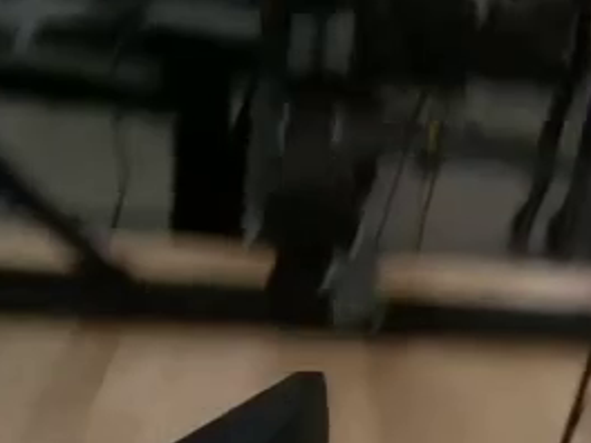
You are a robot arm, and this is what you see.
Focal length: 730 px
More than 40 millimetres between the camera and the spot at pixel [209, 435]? yes
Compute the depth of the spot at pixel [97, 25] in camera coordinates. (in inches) around 44.5 inches
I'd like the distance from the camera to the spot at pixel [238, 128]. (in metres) around 1.101 metres
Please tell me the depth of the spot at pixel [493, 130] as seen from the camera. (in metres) around 2.999 metres
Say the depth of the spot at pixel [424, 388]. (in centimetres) around 64.1 centimetres
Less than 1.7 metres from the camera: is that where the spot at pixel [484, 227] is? no
